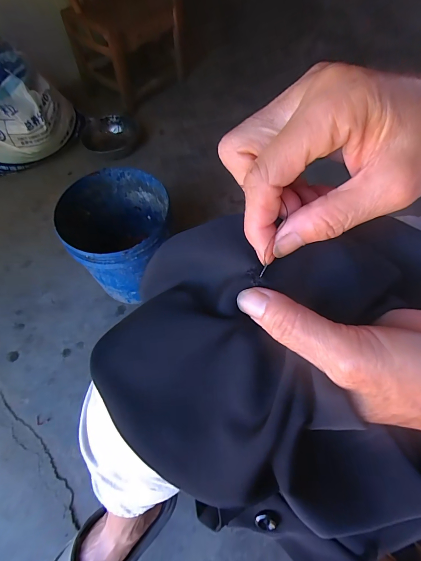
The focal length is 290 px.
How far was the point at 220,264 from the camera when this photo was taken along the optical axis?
0.182m

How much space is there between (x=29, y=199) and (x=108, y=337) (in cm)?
105.2

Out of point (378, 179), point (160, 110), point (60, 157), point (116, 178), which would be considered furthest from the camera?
point (160, 110)

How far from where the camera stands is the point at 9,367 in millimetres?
735

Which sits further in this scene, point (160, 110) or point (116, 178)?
point (160, 110)

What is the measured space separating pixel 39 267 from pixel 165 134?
0.701 meters

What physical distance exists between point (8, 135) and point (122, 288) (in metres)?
0.616

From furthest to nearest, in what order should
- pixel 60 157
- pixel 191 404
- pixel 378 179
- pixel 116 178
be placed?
pixel 60 157 → pixel 116 178 → pixel 191 404 → pixel 378 179

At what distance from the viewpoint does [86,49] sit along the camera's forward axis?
113.1cm

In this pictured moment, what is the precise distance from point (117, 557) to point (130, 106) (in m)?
1.392

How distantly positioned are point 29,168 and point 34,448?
2.911ft

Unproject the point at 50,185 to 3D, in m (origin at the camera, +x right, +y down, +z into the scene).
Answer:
(-0.559, -0.331, 1.031)

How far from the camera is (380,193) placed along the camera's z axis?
13.2 centimetres

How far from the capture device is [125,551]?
1.383ft

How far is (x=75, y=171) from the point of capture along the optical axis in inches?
41.09

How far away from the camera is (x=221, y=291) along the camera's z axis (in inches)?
6.73

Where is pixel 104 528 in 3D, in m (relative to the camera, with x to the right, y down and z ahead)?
(-0.152, 0.356, 0.424)

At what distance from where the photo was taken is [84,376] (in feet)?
2.407

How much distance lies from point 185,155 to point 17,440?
3.390ft

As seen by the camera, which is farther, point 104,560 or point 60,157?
point 60,157

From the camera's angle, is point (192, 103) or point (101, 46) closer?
point (101, 46)

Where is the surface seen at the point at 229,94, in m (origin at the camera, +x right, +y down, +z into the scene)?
(0.091, -0.898, 1.420)

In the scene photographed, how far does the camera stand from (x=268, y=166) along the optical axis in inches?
5.12
